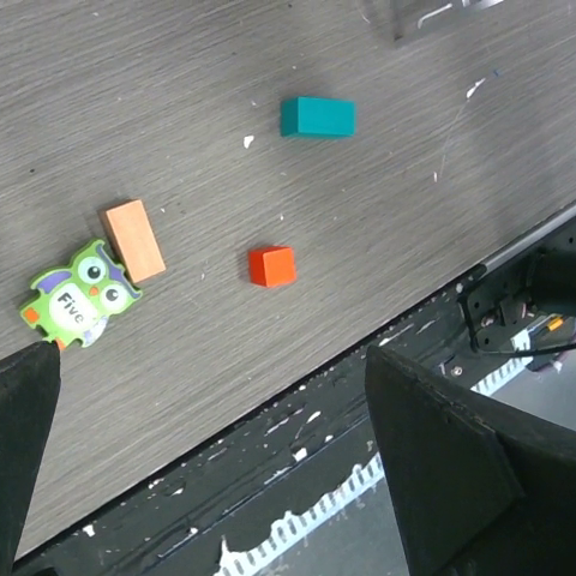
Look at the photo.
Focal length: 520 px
- When shrinking the frame from the left edge only, which survives the crop longest, the orange block at x=135, y=240 or the red block at x=270, y=265?
- The red block.
- If the teal block at x=317, y=117 is dragged toward the orange block at x=135, y=240, which side of the teal block at x=317, y=117 trails, left or right?
- Right.
- Trimming the image upward from its lower edge, which of the teal block at x=317, y=117 or the orange block at x=135, y=240 is the first to be trimmed off?
- The orange block.
